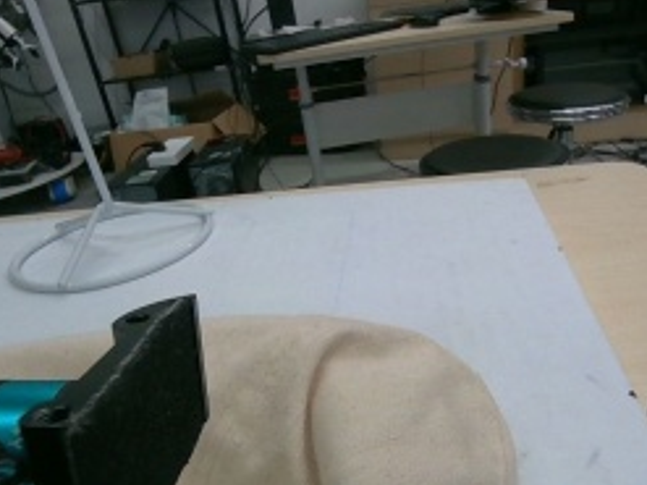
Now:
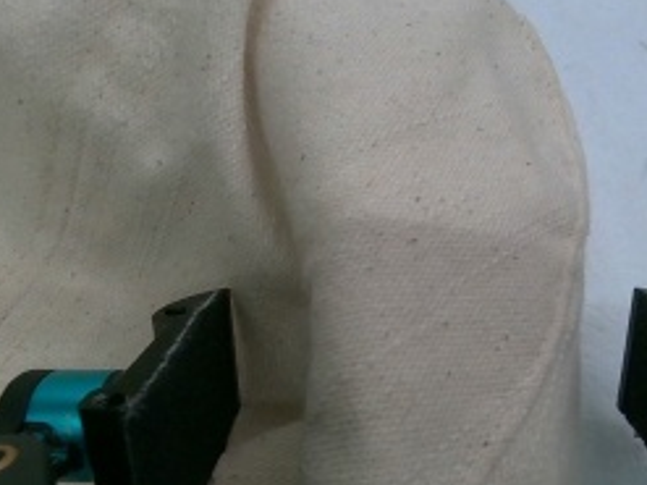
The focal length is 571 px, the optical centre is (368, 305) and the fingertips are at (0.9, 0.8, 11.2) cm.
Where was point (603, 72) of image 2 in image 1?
[558, 398]
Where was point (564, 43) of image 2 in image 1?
[530, 380]
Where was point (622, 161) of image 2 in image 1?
[571, 458]
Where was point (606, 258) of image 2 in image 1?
out of view
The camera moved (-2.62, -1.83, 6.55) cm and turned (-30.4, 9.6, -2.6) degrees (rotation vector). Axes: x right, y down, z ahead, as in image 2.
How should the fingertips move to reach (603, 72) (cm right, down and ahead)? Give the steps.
Match in image 1: (558, 398)
Lens distortion: small
Without the rotation = (558, 398) rotated by (30.4, -9.6, 2.6) degrees = (464, 93)
Disparity in x = 464 - 603 = -139 px
Pixels from centre = 464 - 368 = 96 px
Depth = (focal length * move right - pixels from centre * move ahead) / disparity = (571 * (-2.62) - 96 * 6.55) / (-139) = (-1496.02 - 628.8) / (-139) = -2124.82 / (-139) = 15.3 cm
Right of the camera = (x - centre x) * depth / focal length = (603 - 368) * 15.3 / 571 = 6.3 cm
Down from the camera = (y - centre y) * depth / focal length = (72 - 305) * 15.3 / 571 = -6.2 cm
From the fingertips = (right, down, depth) - fingertips = (6.3, -6.2, 15.3) - (0.9, 0.8, 11.2) = (5.4, -7.0, 4.1) cm
Is that point where the fingertips would close? no
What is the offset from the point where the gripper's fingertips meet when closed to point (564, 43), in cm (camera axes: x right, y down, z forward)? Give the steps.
Match in image 1: (530, 380)
Lens distortion: small
Without the rotation = (530, 380) rotated by (30.4, -9.6, 2.6) degrees = (440, 71)
Disparity in x = 440 - 564 = -124 px
Pixels from centre = 440 - 368 = 72 px
Depth = (focal length * move right - pixels from centre * move ahead) / disparity = (571 * (-2.62) - 72 * 6.55) / (-124) = (-1496.02 - 471.6) / (-124) = -1967.62 / (-124) = 15.9 cm
Right of the camera = (x - centre x) * depth / focal length = (564 - 368) * 15.9 / 571 = 5.5 cm
Down from the camera = (y - centre y) * depth / focal length = (43 - 305) * 15.9 / 571 = -7.3 cm
From the fingertips = (right, down, depth) - fingertips = (5.5, -7.3, 15.9) - (0.9, 0.8, 11.2) = (4.6, -8.1, 4.7) cm
Is that point where the fingertips would close? no
